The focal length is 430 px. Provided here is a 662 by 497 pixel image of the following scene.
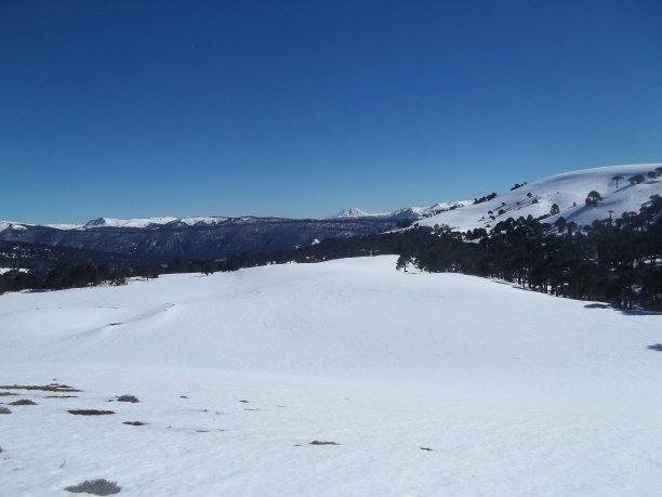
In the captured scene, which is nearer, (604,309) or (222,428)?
(222,428)

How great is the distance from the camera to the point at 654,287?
5700cm

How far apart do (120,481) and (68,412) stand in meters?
6.46

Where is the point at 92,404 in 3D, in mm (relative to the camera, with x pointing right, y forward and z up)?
(-8089, 14539, -5282)

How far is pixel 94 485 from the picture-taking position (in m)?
7.41

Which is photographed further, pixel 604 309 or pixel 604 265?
pixel 604 265

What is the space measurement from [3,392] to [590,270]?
7591 cm

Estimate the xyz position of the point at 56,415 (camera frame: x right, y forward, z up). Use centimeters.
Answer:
(-789, 1233, -479)

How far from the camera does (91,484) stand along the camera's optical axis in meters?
7.43

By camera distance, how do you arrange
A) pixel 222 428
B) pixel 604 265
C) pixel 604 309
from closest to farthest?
1. pixel 222 428
2. pixel 604 309
3. pixel 604 265

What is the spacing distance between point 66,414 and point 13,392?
18.6 feet

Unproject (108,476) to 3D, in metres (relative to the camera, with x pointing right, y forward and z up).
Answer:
(-4.16, 8.02, -4.27)

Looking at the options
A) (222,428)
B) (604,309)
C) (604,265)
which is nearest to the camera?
(222,428)

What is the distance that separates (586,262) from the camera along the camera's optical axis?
76.1 metres

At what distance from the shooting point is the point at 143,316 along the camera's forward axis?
49.7m

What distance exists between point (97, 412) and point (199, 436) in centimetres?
435

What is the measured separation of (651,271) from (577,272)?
12097 millimetres

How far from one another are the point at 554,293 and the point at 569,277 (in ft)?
15.2

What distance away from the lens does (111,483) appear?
7578 millimetres

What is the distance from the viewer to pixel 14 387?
715 inches

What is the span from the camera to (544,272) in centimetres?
7650

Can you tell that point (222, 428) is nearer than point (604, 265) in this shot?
Yes

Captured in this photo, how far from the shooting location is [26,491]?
7.10m
